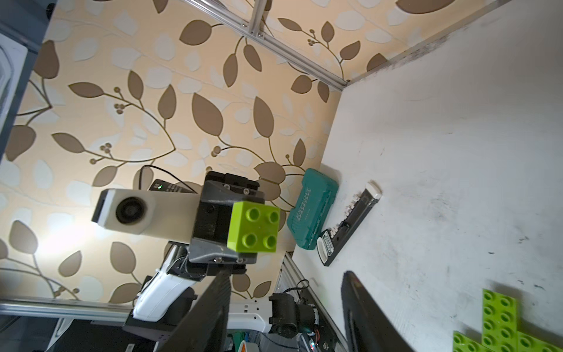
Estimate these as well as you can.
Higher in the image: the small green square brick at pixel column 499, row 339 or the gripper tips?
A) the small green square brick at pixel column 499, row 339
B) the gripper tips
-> B
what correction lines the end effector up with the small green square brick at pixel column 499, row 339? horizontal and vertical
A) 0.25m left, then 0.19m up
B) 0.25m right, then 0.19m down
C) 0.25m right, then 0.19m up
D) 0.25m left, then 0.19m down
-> B
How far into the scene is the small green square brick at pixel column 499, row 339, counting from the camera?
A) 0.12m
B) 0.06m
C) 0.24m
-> C
